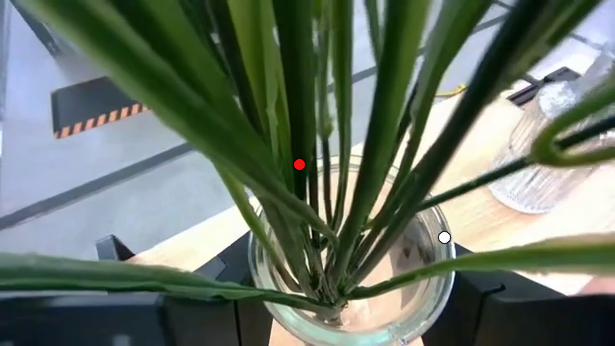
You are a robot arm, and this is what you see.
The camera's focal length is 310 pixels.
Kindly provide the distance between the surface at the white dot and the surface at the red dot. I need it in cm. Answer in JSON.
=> {"estimate_cm": 4.6}
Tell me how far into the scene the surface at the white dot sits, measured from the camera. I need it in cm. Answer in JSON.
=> {"estimate_cm": 8.6}
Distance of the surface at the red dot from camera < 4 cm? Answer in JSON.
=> {"estimate": false}
